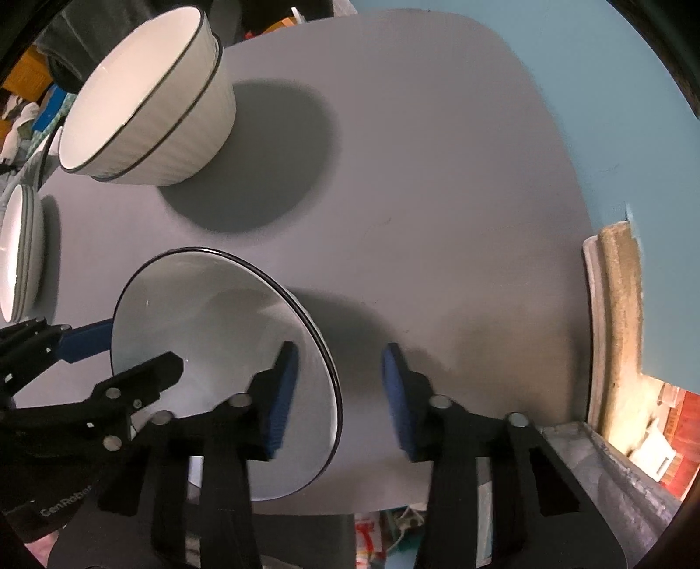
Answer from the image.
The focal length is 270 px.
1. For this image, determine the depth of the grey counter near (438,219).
Around 13.4 cm.
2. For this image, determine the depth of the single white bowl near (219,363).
Around 14.7 cm.
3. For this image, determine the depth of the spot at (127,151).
Around 8.1 cm.
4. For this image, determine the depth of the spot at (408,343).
Around 13.6 cm.
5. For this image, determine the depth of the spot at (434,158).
Around 13.4 cm.
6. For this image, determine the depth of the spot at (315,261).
Around 14.0 cm.
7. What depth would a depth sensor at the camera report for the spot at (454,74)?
I'd say 13.1 cm.
